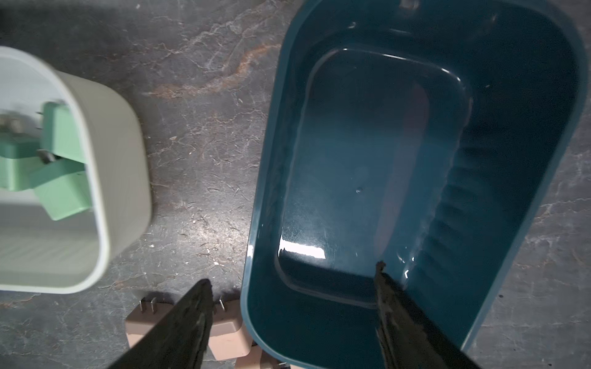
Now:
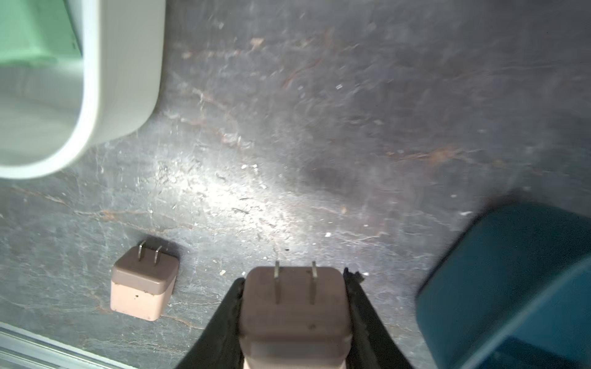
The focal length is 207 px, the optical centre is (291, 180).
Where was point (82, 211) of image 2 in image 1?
[103, 286]
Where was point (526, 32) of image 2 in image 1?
[354, 56]
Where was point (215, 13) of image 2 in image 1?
[144, 131]
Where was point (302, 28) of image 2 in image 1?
[198, 117]
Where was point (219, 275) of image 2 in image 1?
hidden
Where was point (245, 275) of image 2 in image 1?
hidden
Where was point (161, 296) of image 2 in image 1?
hidden
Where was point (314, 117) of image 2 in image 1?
[228, 170]
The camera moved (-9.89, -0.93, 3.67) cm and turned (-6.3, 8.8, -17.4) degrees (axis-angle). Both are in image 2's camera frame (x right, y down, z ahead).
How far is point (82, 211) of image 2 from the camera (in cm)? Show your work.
In image 1: (103, 286)
Lens distortion: small, but non-square pixels can throw off triangulation
Depth: about 17.3 cm
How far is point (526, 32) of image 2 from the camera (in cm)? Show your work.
In image 1: (354, 56)
Lens distortion: small, but non-square pixels can throw off triangulation
Depth: about 13.6 cm
